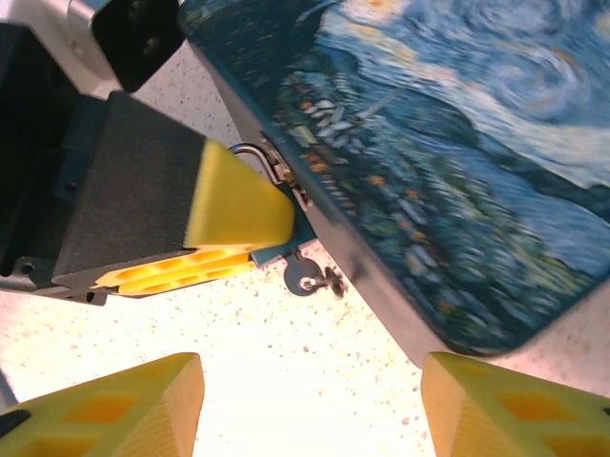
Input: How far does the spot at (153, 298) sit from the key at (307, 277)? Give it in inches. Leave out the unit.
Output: 6.8
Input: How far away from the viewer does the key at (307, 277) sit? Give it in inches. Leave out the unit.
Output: 5.2
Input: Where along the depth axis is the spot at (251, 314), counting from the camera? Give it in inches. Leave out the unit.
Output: 9.0
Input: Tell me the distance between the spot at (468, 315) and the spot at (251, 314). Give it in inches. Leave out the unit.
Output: 6.3
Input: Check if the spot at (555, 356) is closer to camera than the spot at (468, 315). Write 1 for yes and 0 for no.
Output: 0
